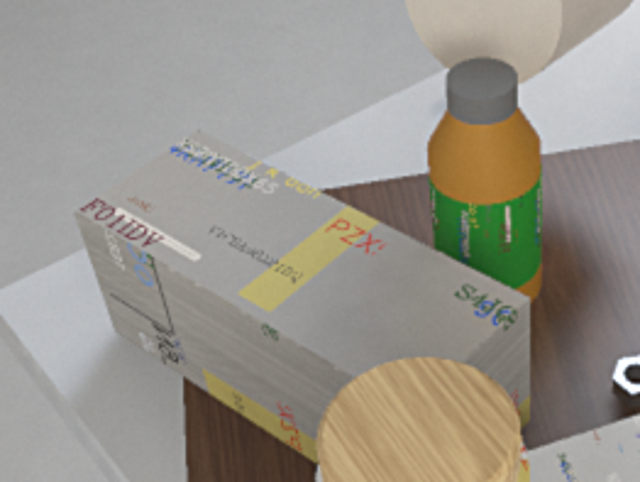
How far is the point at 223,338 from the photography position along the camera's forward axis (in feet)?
1.62

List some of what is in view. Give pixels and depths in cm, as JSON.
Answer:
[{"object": "nut", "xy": [636, 392], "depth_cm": 49.5}]

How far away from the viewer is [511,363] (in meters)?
0.47

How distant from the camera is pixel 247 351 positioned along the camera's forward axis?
485mm

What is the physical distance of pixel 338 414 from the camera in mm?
340
